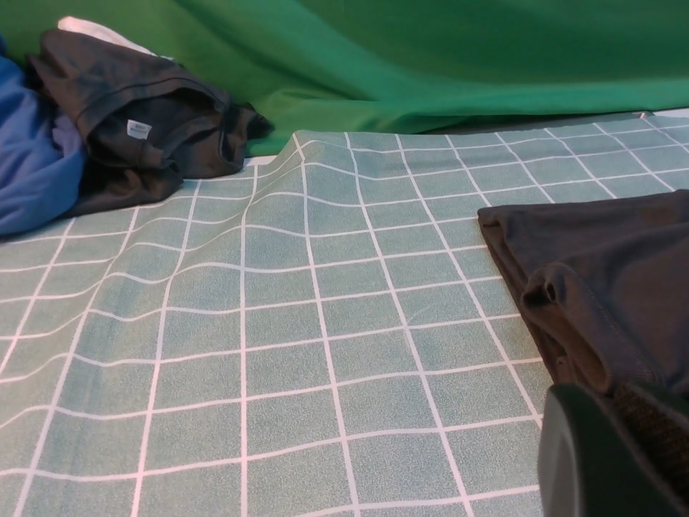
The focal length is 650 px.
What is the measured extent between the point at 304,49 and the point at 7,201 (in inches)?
11.40

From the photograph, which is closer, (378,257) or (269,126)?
(378,257)

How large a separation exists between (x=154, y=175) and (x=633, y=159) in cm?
39.9

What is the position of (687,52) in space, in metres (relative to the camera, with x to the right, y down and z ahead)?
(0.339, -0.204, 0.644)

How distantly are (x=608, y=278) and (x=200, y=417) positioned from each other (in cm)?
23.3

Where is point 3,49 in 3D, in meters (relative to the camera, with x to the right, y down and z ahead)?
(-0.298, -0.183, 0.574)

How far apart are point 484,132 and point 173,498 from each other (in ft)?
1.465

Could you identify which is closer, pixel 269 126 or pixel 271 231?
pixel 271 231

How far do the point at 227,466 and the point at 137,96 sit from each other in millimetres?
360

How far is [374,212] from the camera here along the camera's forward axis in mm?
500

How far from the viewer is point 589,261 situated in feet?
1.207

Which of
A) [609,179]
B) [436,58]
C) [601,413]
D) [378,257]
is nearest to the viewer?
[601,413]

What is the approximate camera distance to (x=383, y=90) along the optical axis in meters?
0.630

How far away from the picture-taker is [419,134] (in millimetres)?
621

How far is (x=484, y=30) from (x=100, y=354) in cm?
45.7

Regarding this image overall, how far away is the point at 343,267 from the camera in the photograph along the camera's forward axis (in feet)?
1.437

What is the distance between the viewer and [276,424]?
323 millimetres

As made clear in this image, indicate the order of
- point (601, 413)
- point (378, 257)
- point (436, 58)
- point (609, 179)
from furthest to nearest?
point (436, 58)
point (609, 179)
point (378, 257)
point (601, 413)

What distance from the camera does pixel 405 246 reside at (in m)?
0.455

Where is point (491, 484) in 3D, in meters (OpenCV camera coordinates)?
(0.065, 0.100, 0.285)

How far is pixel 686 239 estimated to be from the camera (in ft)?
1.251

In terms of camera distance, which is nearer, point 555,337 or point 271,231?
point 555,337

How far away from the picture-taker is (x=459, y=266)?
0.430 meters
